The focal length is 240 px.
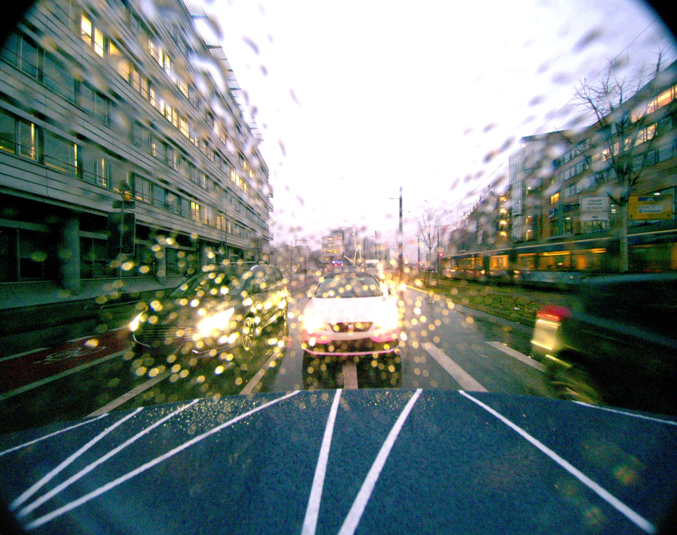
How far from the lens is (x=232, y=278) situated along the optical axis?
5.51 m

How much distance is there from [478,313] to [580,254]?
391 inches

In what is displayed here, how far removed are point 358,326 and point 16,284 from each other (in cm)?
1456

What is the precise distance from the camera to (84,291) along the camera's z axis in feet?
38.4

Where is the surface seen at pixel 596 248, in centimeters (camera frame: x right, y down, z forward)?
(1297, -109, 1203)

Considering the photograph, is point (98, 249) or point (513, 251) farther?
point (513, 251)

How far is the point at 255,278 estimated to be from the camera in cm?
558

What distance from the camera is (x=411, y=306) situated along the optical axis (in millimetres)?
9679

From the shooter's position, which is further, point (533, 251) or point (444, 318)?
point (533, 251)

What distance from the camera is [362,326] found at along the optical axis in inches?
148

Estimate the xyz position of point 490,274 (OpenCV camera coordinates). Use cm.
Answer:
(1320, 37, 2081)

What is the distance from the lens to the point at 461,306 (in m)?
9.09

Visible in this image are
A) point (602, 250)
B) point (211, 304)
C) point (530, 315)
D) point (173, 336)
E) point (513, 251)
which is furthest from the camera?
point (513, 251)

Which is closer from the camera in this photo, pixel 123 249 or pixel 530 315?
pixel 530 315

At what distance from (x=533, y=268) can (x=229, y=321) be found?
62.9ft

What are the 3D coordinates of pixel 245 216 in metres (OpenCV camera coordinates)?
(-13.19, -7.46, 33.30)

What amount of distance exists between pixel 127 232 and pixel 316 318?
38.6 feet

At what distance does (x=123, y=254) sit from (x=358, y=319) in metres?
12.3

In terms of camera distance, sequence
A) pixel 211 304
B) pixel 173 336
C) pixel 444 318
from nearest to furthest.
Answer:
pixel 173 336 → pixel 211 304 → pixel 444 318

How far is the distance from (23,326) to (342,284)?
1040 centimetres

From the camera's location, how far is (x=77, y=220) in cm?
1126

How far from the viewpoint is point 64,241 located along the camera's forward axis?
425 inches

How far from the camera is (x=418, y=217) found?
16.6m
